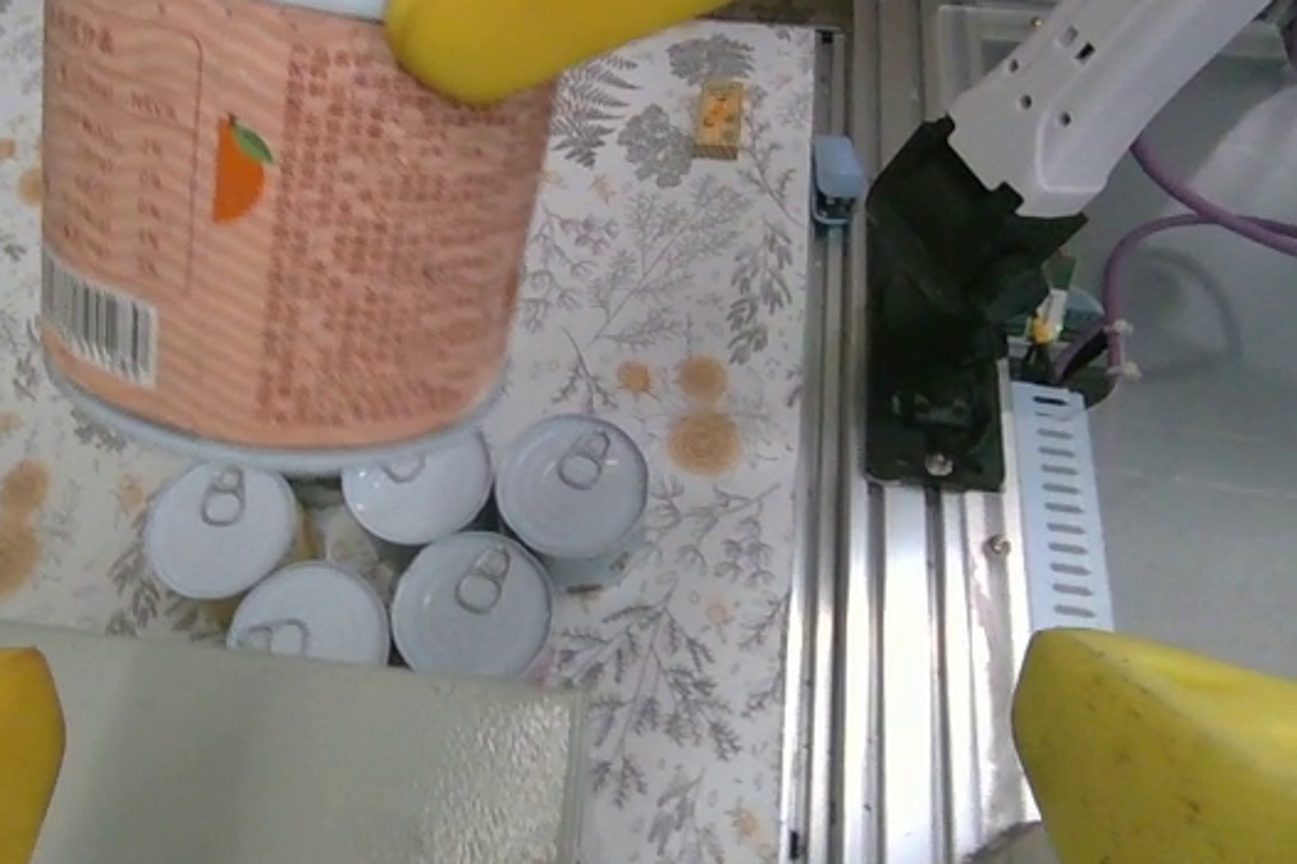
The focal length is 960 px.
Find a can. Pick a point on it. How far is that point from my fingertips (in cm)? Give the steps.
Where the fingertips would meet: at (536, 687), depth ≈ 9.4 cm
Can: at (289, 230), depth ≈ 11.6 cm
Ahead = object depth - fingertip depth = 11.6 - 9.4 = 2.2 cm
Right of the fingertips ≈ -2.9 cm
Down from the fingertips ≈ -4.7 cm
Total distance = √(ahead² + right² + down²) = √(2.2² + (-2.9)² + (-4.7)²) = 5.9 cm
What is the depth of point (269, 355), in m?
0.12
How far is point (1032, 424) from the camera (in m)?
0.53
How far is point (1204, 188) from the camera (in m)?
0.60
